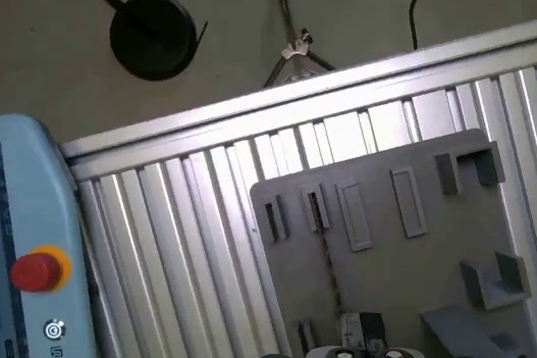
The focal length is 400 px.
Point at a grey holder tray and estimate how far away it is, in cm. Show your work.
Pixel: (415, 226)
Edge pixels: (276, 293), (509, 241)
Apparent size = √((509 - 276)² + (293 - 241)²) = 239 px
Physical size ≈ 20.6 cm
Distance from the camera = focal length · physical size / apparent size = 400 · 20.6 / 239 = 34.5 cm
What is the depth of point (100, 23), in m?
1.15
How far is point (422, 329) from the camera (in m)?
0.35
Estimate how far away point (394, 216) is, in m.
0.34
